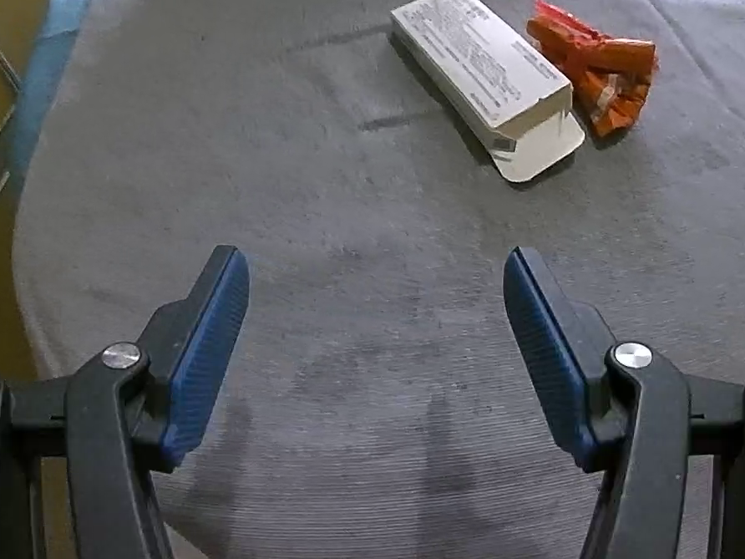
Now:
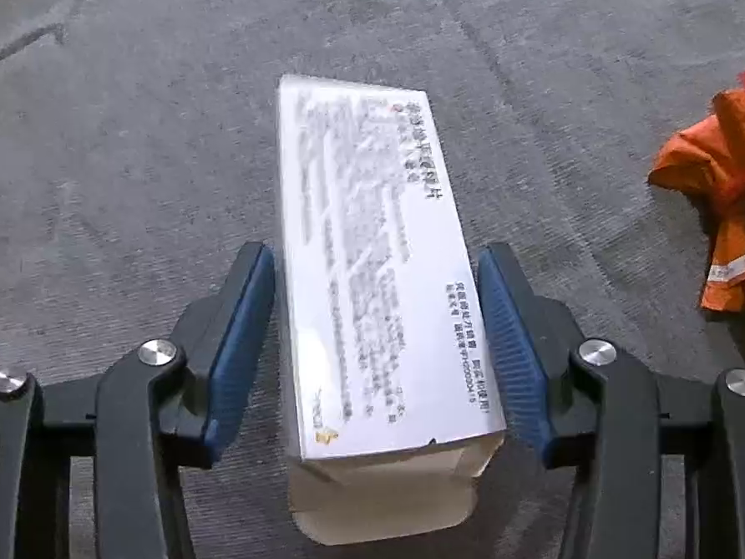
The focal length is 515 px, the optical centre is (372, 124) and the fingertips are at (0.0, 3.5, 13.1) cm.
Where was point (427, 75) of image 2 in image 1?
out of view
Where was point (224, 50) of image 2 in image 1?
[613, 173]
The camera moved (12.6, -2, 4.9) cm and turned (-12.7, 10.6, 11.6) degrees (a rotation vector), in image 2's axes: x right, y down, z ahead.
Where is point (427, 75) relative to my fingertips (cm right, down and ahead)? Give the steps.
Same point in image 1: out of view, so can't triangulate
Depth ≈ 17.6 cm
Right of the camera = (x − centre x) × depth / focal length = (427 − 372) × 17.6 / 515 = 1.9 cm
Down from the camera = (y − centre y) × depth / focal length = (75 − 124) × 17.6 / 515 = -1.7 cm
From the fingertips = (right, down, depth) − fingertips = (1.9, -1.7, 17.6) − (0.0, 3.5, 13.1) = (1.9, -5.2, 4.5) cm
If I closed now, would that point be between the fingertips? no
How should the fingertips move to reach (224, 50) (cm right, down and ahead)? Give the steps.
Same point in image 1: (613, 173)
Lens distortion: too large to triangulate
Depth ≈ 18.4 cm
Right of the camera ≈ -5.5 cm
Down from the camera ≈ -2.7 cm
From the fingertips = (right, down, depth) − fingertips = (-5.5, -2.7, 18.4) − (0.0, 3.5, 13.1) = (-5.5, -6.2, 5.3) cm
If I closed now, would that point be between the fingertips? no
